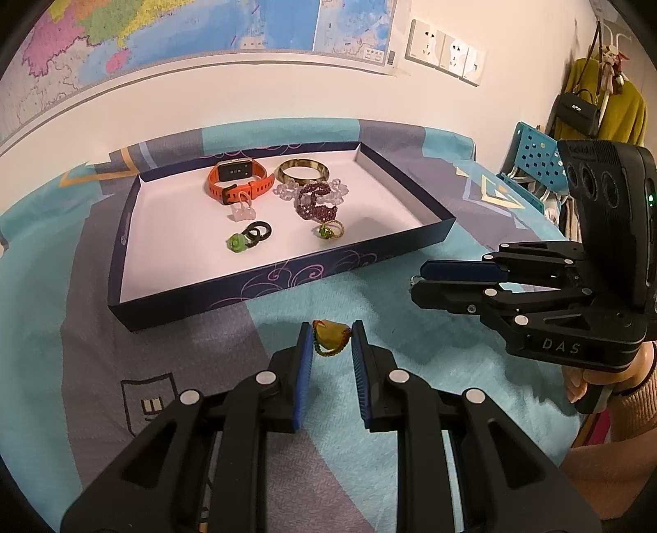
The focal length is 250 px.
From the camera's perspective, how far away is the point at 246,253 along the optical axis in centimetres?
19.6

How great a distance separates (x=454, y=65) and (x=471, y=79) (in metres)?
0.08

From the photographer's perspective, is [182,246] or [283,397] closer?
[283,397]

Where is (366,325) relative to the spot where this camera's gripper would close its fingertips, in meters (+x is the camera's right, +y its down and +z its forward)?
(0.026, 0.007, 0.040)

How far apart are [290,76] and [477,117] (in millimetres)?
512

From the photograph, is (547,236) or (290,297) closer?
(290,297)

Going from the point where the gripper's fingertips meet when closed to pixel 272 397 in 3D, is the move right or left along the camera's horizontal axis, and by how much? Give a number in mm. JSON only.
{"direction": "left", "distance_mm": 19}

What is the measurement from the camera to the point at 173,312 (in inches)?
5.50

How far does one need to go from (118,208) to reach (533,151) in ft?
3.49

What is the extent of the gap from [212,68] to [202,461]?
0.39 m

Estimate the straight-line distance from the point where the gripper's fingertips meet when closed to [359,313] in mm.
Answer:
50

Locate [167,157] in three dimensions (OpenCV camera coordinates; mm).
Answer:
(-222, -147, 270)

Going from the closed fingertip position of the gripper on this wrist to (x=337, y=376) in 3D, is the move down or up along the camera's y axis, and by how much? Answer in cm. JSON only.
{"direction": "down", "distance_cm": 3.3}

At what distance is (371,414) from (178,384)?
11.9cm

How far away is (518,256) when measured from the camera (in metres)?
0.14

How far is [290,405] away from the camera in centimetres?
7.0

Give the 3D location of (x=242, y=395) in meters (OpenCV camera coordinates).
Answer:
(-0.028, 0.041, 0.069)

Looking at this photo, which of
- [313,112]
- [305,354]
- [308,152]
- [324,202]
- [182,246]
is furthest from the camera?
[313,112]

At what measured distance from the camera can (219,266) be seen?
7.21 inches

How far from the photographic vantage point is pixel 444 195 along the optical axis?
323mm

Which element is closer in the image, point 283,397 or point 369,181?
point 283,397

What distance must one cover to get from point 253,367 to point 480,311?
5.31 inches

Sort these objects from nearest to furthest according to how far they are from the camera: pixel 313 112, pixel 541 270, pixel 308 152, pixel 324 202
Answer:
1. pixel 541 270
2. pixel 324 202
3. pixel 308 152
4. pixel 313 112

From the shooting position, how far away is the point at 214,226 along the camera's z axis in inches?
8.30

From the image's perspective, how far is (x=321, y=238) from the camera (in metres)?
0.22

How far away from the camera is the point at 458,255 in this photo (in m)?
0.24

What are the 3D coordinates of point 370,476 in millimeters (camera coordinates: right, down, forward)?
(22, 116, 101)
